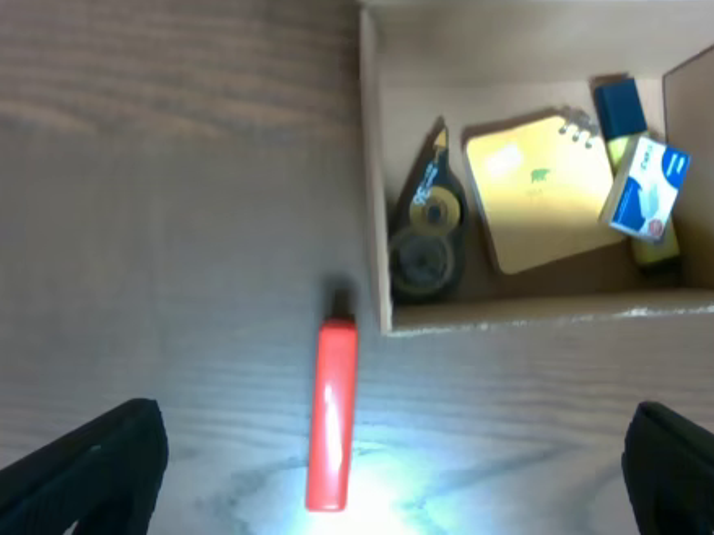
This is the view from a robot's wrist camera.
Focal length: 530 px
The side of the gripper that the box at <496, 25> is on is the right.
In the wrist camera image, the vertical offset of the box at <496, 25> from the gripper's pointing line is 6 centimeters up.
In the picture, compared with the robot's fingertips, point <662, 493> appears lower.
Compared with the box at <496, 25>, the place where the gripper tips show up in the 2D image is lower.
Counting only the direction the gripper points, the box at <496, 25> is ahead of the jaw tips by 19 centimeters.
